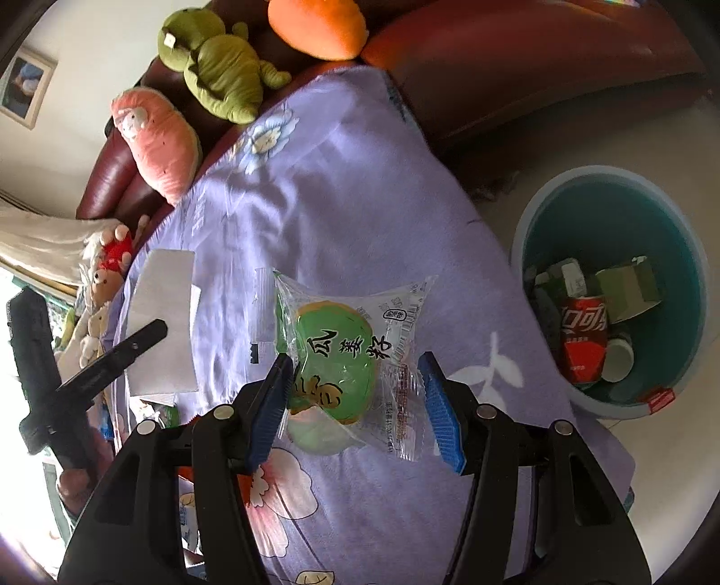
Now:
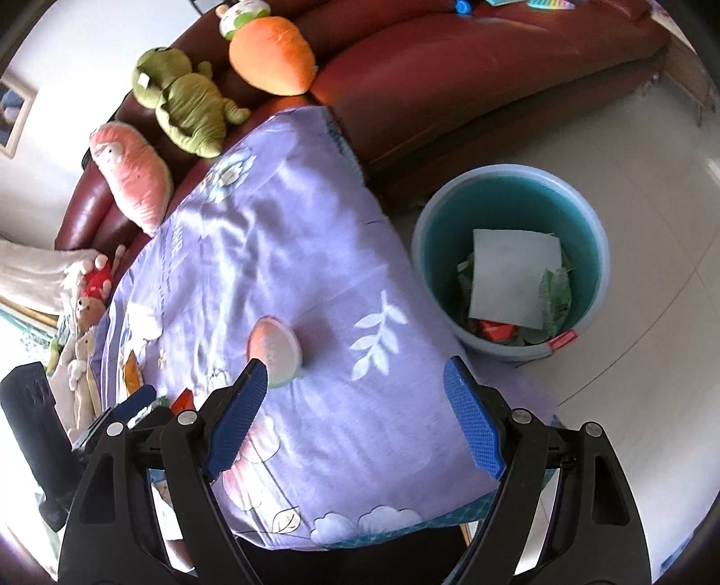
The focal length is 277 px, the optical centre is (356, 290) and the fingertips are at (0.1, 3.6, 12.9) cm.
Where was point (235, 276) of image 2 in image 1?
[266, 274]
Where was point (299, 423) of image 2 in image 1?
[347, 490]
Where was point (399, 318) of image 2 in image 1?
[515, 378]
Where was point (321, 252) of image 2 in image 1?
[396, 255]
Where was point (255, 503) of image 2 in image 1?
[278, 553]
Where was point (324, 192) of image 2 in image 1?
[399, 168]
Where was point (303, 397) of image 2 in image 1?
[357, 462]
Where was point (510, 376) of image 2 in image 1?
[602, 437]
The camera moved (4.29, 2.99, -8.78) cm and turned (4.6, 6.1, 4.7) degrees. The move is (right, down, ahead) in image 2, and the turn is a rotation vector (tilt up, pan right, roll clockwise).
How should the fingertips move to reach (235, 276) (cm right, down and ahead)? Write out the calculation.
Same point in image 1: (266, 274)
Lens distortion: small
Corrected for the turn = (266, 274) rotated by (-4.6, -6.1, -4.7) degrees = (232, 305)
Disparity in y = 305 - 276 = 29 px
Pixels from centre = 305 - 290 = 15 px
Depth = (focal length * move down - pixels from centre * move ahead) / disparity = (277 * 2.99 - 15 * (-8.78)) / 29 = (828.23 - (-131.7)) / 29 = 959.93 / 29 = 33.1 cm
Right of the camera ~ -15.5 cm
Down from the camera ~ -1.7 cm
From the fingertips = (right, down, depth) - fingertips = (-15.5, -1.7, 33.1) - (0.1, 3.6, 12.9) = (-15.6, -5.3, 20.2) cm
Between the fingers? no
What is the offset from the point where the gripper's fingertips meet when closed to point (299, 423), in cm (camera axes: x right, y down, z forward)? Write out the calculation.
Same point in image 1: (347, 490)
Lens distortion: too large to triangulate
Estimated depth ~ 23.2 cm
Right of the camera ~ -5.2 cm
Down from the camera ~ 12.3 cm
From the fingertips = (right, down, depth) - fingertips = (-5.2, 12.3, 23.2) - (0.1, 3.6, 12.9) = (-5.3, 8.7, 10.3) cm
Between the fingers? no
